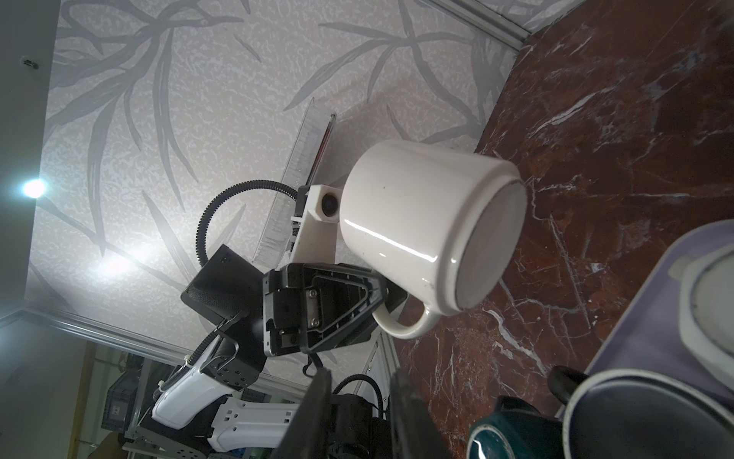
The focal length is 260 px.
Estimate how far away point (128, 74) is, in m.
0.58
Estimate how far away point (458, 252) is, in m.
0.11
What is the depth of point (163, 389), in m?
0.38
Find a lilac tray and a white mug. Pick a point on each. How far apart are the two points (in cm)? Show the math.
Lilac tray: pixel (643, 345), depth ≈ 20.5 cm
White mug: pixel (432, 212), depth ≈ 11.7 cm
Difference across the image ≈ 21.5 cm
Depth difference = 20.5 - 11.7 = 8.8 cm
Distance = √(difference across the image² + depth difference²) = √(21.5² + 8.8²) = 23.2 cm
